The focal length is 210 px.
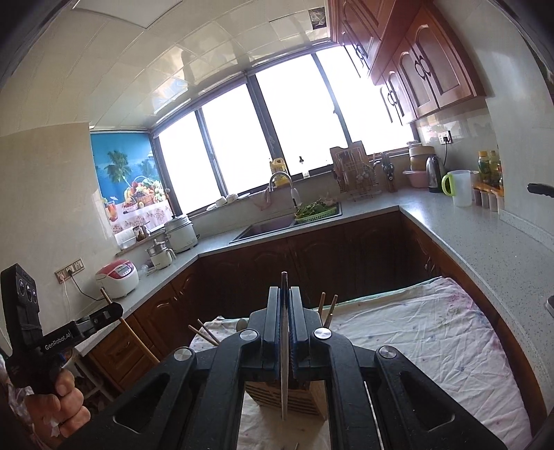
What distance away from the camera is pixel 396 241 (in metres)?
1.154

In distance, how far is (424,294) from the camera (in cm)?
45.4

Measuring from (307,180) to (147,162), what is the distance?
1800mm

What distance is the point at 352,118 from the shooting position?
1.623 metres

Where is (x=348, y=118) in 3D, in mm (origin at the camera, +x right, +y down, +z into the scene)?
(599, -1066, 1632)

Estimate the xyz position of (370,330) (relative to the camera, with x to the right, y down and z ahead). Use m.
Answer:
(0.207, 0.218, 0.435)

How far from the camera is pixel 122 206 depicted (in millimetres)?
1593

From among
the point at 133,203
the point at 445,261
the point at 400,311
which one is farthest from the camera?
the point at 133,203

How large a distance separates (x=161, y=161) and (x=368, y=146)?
89.01 inches

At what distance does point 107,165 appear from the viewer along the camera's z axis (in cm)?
144.2

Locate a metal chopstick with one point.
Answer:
(285,346)

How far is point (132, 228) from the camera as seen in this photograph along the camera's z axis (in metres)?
1.596

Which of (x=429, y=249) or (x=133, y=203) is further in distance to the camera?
(x=133, y=203)

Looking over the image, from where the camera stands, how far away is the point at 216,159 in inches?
81.48

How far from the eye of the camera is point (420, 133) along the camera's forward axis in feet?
4.741

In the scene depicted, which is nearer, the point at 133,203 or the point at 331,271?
the point at 331,271

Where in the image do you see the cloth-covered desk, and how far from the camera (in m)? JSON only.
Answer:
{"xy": [433, 332], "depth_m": 0.338}

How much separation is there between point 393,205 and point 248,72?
1.822m

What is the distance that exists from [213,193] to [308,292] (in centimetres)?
146.2
